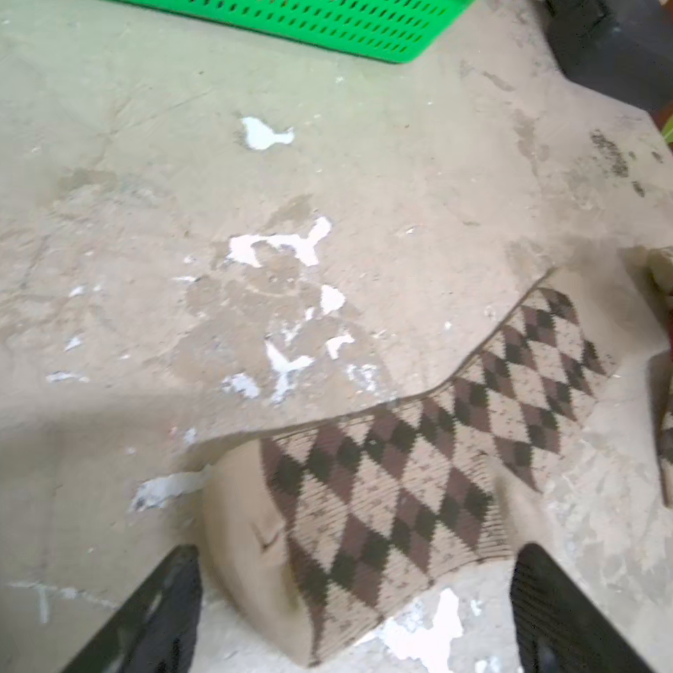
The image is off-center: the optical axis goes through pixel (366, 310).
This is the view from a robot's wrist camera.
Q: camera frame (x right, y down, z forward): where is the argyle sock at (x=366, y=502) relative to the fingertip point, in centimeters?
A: (0.1, 2.8, 10.7)
